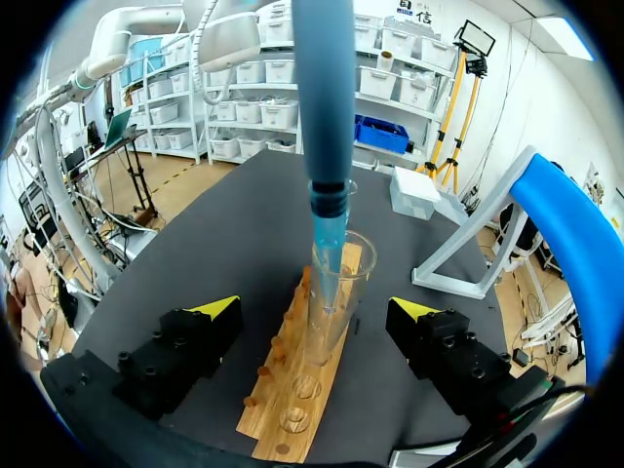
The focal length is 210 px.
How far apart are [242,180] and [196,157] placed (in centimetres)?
227.8

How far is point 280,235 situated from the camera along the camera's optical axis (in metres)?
0.362

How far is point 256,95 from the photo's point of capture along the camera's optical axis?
1.978 meters

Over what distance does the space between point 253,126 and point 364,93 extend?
41.93 inches

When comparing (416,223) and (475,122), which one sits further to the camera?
(475,122)

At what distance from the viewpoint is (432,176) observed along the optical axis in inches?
56.40

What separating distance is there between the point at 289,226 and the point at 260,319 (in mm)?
187

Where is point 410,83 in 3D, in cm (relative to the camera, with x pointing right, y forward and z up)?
(72.5, 116.1, 110.2)

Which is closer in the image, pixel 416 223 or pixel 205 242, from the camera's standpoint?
pixel 205 242

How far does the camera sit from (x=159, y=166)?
7.150 feet

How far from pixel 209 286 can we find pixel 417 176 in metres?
0.515

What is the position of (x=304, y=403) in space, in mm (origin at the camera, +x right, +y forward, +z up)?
(-12, 155, -182)

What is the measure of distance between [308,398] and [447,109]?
1805 mm

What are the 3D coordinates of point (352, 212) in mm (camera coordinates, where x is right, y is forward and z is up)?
(78, 438, 34)

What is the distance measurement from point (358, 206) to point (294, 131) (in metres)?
1.534

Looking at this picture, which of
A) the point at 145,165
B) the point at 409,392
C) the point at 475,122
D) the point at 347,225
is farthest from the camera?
the point at 145,165

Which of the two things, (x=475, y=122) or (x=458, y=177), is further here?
(x=458, y=177)

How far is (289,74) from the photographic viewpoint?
1.423 metres

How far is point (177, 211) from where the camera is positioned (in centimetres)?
152.3

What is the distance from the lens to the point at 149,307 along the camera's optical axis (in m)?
0.213

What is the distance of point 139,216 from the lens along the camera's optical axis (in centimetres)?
124.3

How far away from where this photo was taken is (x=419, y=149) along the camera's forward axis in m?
1.812

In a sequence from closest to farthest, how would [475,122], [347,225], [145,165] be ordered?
[347,225] → [475,122] → [145,165]
